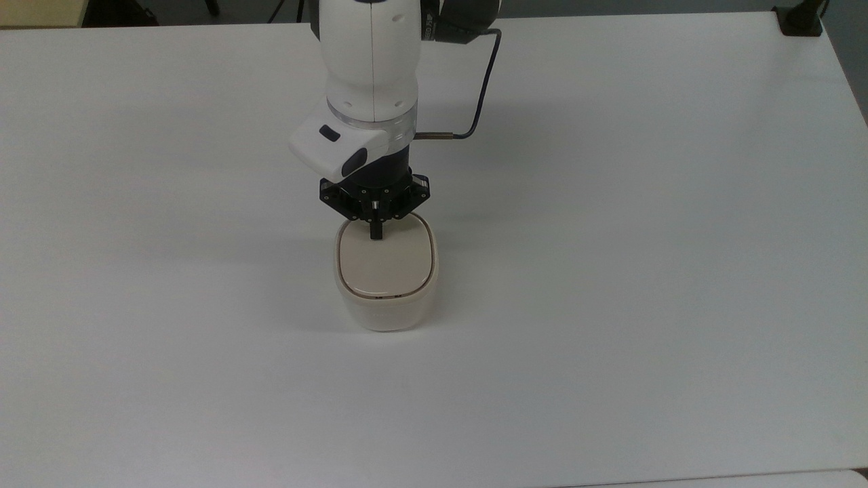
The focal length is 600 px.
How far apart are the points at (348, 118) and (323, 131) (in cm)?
2.9
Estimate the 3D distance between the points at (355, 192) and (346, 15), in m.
0.243
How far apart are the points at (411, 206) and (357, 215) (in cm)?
6.6
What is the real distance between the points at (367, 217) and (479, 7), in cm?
27.3
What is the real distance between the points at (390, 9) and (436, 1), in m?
0.100
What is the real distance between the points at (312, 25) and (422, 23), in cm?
10.2
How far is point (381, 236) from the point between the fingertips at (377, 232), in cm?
1.3
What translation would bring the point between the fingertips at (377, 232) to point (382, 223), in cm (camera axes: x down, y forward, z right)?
-1.1, -2.8, 0.8
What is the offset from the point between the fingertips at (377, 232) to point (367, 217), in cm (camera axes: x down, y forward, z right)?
-1.8, -4.8, -0.7
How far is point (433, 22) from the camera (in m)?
0.568
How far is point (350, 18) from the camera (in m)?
0.471
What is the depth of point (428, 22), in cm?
56.9
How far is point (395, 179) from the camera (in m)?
0.639
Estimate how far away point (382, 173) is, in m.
0.623
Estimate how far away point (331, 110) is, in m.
0.568
